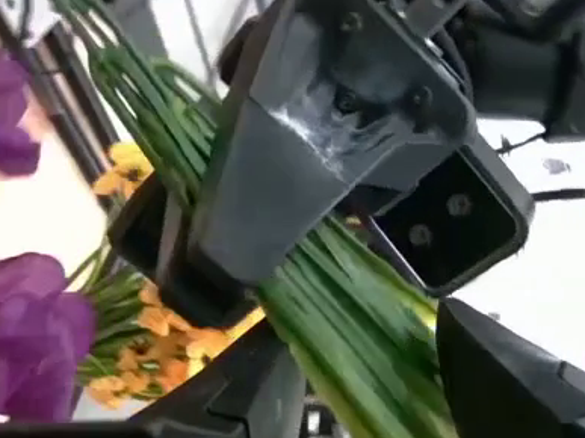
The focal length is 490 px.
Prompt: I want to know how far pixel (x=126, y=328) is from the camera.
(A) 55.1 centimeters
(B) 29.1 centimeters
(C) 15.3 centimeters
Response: (B)

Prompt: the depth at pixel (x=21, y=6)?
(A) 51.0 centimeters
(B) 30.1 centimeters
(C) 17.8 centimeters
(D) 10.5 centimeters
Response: (A)

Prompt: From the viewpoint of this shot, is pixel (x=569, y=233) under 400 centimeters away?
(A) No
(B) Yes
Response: (B)

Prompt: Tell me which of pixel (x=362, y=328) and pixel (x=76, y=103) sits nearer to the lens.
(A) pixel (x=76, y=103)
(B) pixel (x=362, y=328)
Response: (B)

